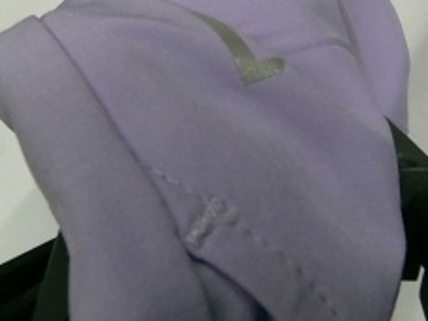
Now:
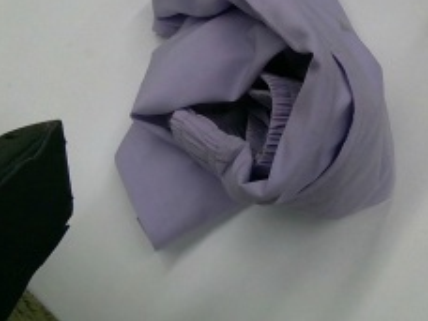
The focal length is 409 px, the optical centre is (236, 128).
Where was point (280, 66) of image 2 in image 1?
hidden
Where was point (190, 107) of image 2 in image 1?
hidden
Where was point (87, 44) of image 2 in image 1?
[0, 137]
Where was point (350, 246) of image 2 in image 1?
out of view
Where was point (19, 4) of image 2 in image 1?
out of view
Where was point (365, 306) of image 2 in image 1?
out of view
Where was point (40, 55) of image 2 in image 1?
out of view
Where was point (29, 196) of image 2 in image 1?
on the gripper
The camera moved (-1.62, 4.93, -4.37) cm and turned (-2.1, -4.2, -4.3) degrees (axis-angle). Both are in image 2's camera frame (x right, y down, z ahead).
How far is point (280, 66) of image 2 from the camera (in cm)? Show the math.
Same point in image 1: hidden, so can't triangulate
Depth by eye ≈ 18.9 cm
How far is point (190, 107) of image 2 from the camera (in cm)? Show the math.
Same point in image 1: hidden, so can't triangulate
Depth by eye ≈ 21.6 cm
